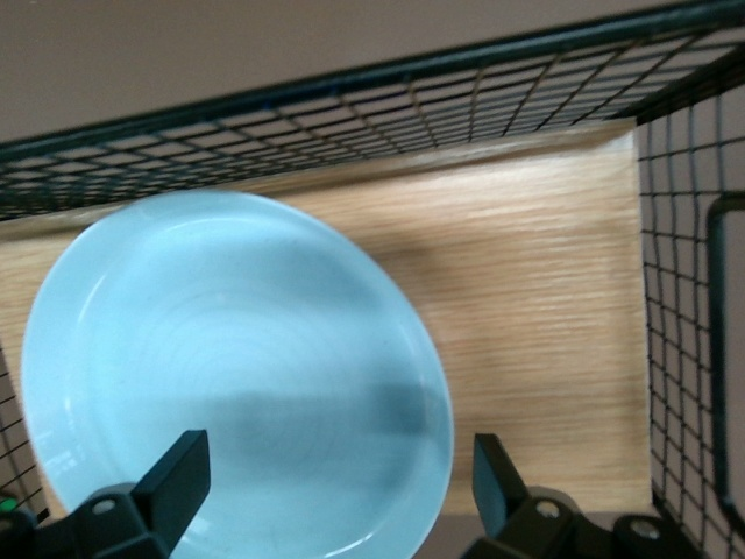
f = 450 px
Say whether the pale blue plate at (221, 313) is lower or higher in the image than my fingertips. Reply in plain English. The pale blue plate at (221, 313) is higher in the image.
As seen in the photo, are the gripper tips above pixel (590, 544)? Yes.
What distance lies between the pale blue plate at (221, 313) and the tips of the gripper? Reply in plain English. The gap from the gripper tips to the pale blue plate at (221, 313) is around 3.0 inches.
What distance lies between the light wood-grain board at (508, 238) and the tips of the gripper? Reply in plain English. The gap from the gripper tips to the light wood-grain board at (508, 238) is around 3.8 inches.
